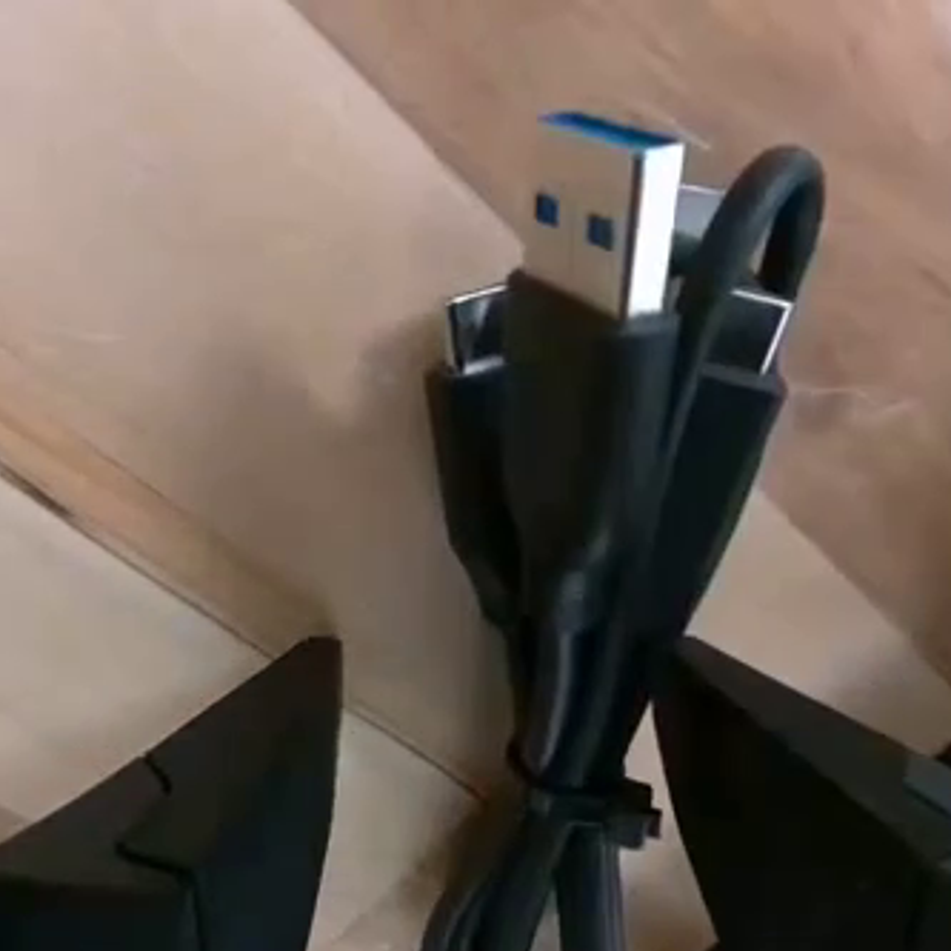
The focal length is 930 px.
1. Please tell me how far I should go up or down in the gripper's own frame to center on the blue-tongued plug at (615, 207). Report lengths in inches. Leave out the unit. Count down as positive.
-2.1
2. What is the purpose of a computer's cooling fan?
A cooling fan moves air through the computer to carry heat away from its components.
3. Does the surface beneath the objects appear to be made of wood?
Yes, the surface has the appearance of wood.
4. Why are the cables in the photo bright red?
The cables are not red; they are black.
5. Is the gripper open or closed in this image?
The gripper is open.
